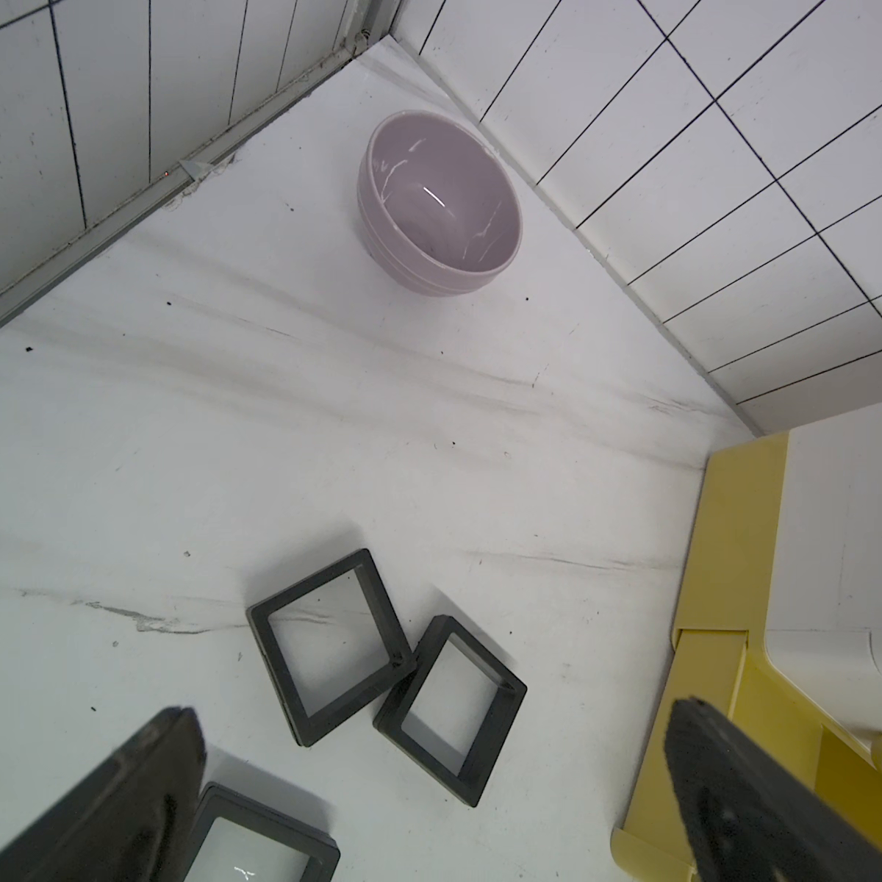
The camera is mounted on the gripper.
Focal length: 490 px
What's the sideways correction so the jaws line up with the boxes @ <331, 649>?
=> 0.048 m left
how far in front of the tool tip is the boxes @ <331, 649>, along the approach
=> 0.133 m
